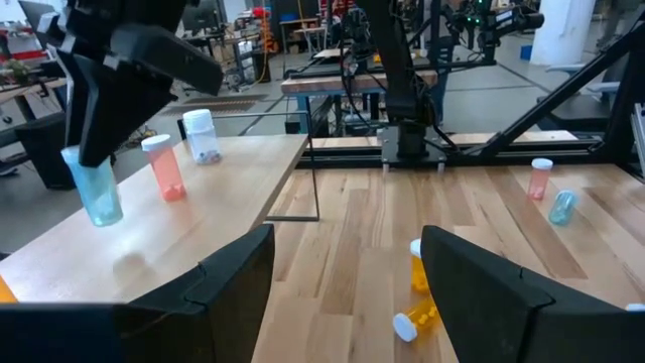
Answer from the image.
What is the position of the pink bottle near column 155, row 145 relative to the gripper's fingertip point, as x, y, z in inches with camera axes x right, y down, z forward?
(-6.8, -2.2, 8.1)
